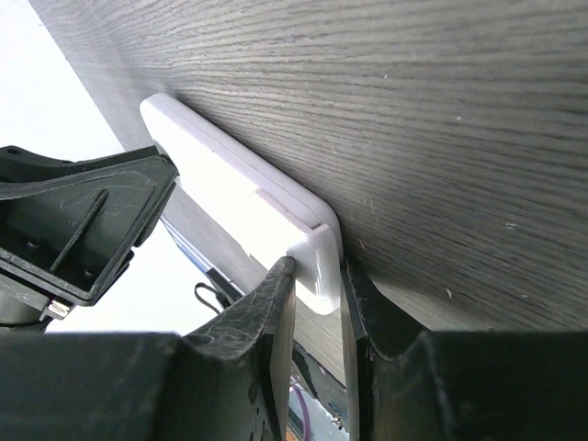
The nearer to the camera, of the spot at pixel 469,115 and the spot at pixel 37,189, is the spot at pixel 469,115.
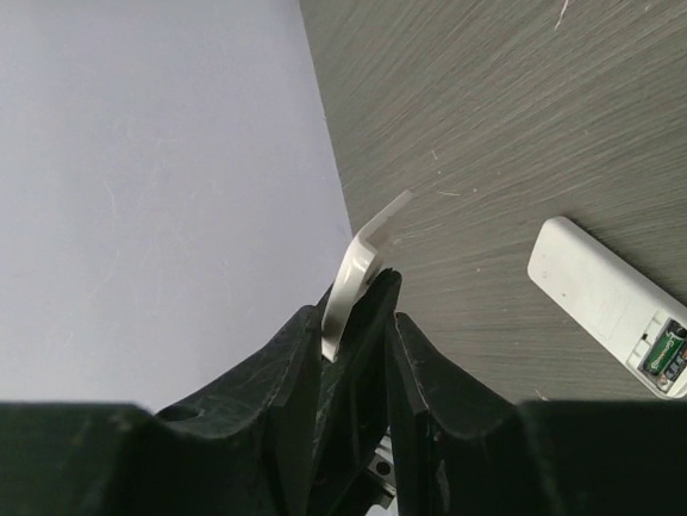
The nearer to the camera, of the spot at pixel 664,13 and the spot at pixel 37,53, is the spot at pixel 664,13.
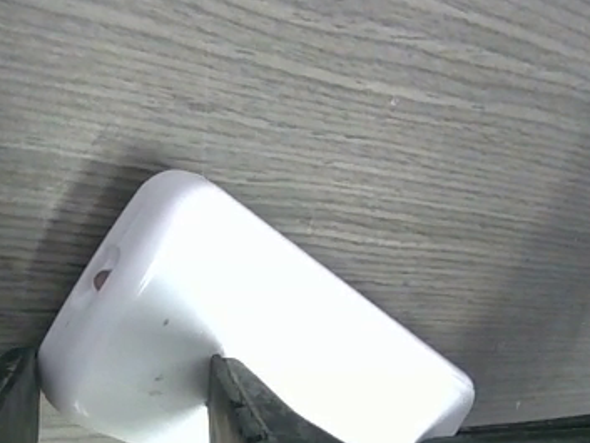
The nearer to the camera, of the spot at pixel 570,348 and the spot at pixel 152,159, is the spot at pixel 152,159.
